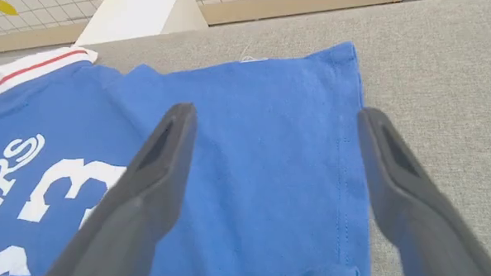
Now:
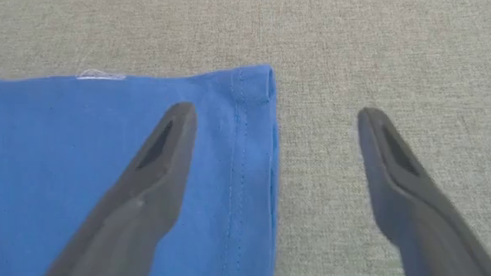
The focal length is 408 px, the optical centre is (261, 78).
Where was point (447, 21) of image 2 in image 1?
out of view
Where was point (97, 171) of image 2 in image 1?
[291, 180]
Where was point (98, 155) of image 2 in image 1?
[290, 169]
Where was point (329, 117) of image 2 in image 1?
[462, 146]
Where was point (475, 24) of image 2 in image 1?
out of view
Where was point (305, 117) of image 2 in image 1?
[443, 146]
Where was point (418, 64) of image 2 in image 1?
out of view
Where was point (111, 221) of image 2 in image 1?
on the gripper
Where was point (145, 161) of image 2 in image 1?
on the gripper
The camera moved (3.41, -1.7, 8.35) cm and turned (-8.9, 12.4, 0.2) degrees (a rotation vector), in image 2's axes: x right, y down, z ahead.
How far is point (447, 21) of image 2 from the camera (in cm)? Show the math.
Match in image 1: out of view, so can't triangulate
Estimated depth ≈ 21.1 cm
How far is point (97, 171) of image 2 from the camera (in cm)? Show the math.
Match in image 1: (291, 180)
Lens distortion: small
Corrected for the turn = (291, 180) rotated by (8.9, -12.4, -0.2) degrees = (203, 115)
Disparity in x = 203 - 97 = 106 px
Pixels from centre = 203 - 261 = -58 px
Depth = (focal length · move right - pixels from centre · move ahead) / disparity = (408 · 3.41 - (-58) · 8.35) / 106 = (1391.28 - (-484.3)) / 106 = 1875.58 / 106 = 17.7 cm
